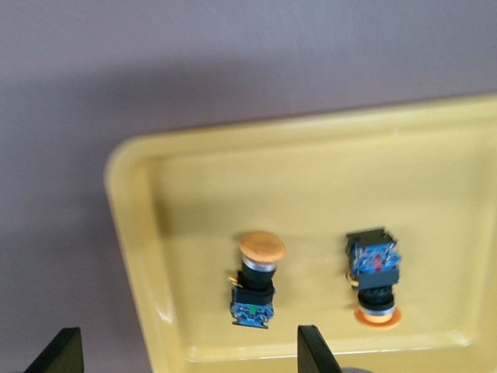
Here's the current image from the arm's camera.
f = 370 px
How far away from the fingertips is the tray at pixel [137, 255] (cm)? Number only. Answer: 15.1
